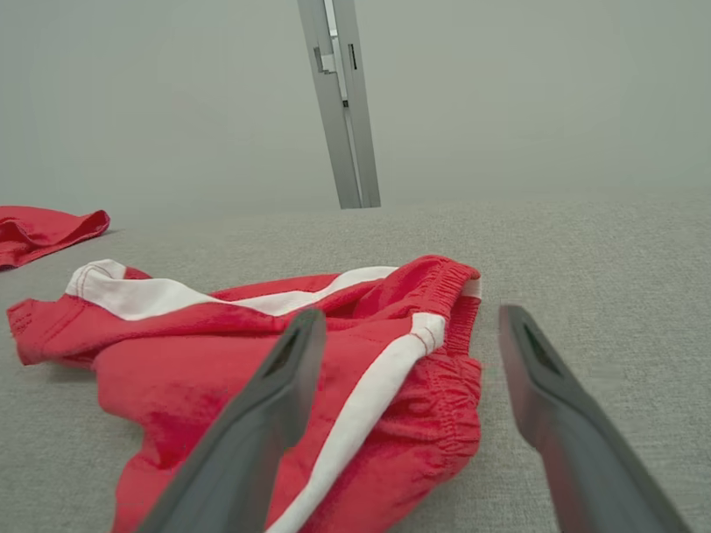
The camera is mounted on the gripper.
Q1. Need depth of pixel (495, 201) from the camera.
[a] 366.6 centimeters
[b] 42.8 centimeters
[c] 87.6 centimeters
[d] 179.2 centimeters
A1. b

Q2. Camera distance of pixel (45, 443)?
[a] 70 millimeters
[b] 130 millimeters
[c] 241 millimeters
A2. c

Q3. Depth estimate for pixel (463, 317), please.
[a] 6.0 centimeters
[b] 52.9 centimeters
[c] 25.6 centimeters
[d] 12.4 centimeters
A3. c

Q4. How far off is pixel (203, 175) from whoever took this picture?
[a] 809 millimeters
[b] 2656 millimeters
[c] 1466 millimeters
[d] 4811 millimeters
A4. a

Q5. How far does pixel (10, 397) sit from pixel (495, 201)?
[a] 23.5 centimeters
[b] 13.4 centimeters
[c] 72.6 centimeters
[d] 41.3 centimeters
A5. d

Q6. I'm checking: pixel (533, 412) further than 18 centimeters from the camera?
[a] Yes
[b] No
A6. b

